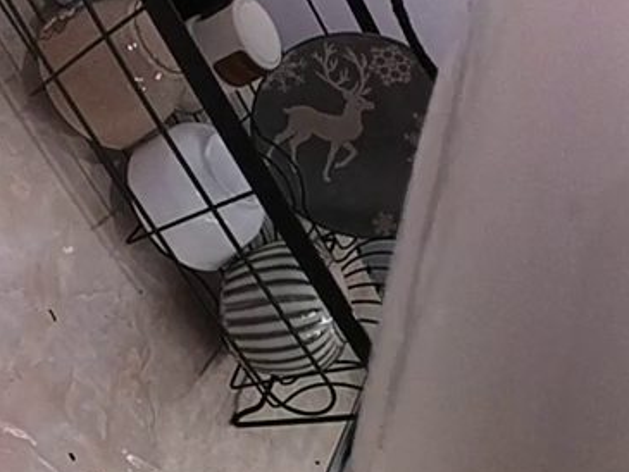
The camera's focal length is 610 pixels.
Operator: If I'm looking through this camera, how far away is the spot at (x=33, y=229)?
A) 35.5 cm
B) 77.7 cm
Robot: A
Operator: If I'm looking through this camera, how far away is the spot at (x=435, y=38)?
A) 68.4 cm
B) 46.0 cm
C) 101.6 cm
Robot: A
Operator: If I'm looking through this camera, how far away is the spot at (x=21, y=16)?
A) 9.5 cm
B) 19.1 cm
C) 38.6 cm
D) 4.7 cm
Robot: C
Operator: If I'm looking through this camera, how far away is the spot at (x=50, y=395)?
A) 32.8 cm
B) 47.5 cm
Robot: A
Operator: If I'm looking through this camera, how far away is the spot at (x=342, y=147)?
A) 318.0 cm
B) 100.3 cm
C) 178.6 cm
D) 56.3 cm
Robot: D
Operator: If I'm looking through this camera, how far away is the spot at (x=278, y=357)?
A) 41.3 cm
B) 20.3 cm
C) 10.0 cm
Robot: A
